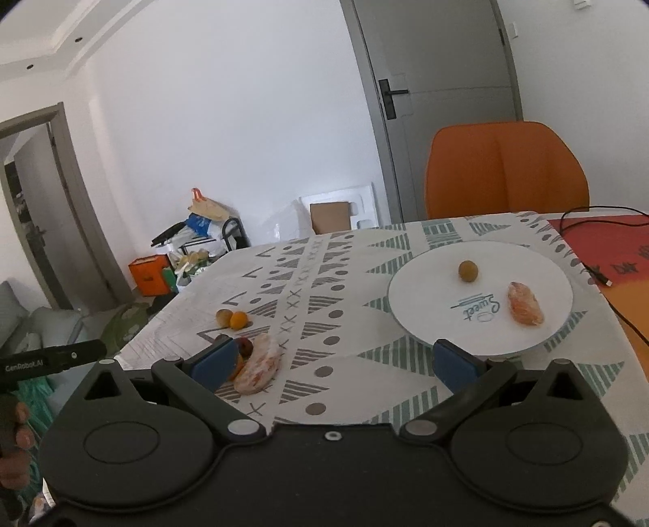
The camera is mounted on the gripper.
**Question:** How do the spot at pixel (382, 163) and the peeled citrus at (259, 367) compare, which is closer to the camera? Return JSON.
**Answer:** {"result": "peeled citrus at (259, 367)"}

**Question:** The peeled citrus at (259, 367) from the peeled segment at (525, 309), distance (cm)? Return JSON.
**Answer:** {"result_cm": 28.2}

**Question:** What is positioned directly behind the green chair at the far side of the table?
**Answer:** The chair is orange rather than green, and a grey door is behind it.

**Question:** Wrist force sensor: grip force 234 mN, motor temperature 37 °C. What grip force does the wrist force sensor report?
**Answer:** The reported grip force is 234 mN.

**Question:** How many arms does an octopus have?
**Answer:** Eight arms

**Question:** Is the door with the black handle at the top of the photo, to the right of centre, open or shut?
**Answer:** That door is shut.

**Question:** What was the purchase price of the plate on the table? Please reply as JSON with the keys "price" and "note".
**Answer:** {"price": null, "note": "The price of the plate cannot be determined from the photo."}

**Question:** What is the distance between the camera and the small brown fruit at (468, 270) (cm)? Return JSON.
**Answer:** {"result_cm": 35.2}

